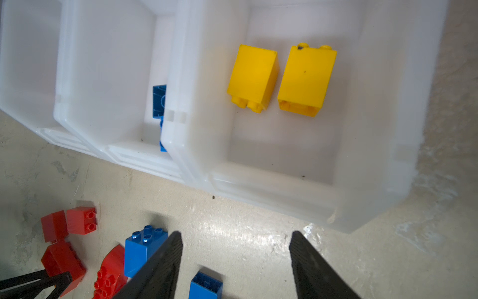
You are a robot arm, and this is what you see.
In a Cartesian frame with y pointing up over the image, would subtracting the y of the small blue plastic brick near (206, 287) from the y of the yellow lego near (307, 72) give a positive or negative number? Positive
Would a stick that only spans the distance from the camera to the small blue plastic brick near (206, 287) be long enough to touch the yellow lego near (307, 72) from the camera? Yes
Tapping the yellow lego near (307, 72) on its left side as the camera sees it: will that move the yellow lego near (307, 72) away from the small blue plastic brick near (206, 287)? Yes
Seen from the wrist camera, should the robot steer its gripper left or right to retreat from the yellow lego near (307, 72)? Left
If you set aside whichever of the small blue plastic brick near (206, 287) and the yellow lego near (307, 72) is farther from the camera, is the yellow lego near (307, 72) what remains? Yes
